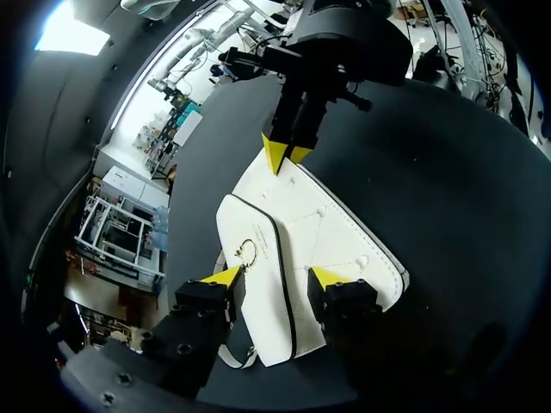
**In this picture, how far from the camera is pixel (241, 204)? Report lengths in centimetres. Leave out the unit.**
19.2

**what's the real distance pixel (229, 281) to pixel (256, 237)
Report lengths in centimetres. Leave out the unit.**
6.5

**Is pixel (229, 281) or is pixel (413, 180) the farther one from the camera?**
pixel (413, 180)

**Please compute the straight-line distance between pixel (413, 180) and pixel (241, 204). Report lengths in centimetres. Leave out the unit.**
17.7

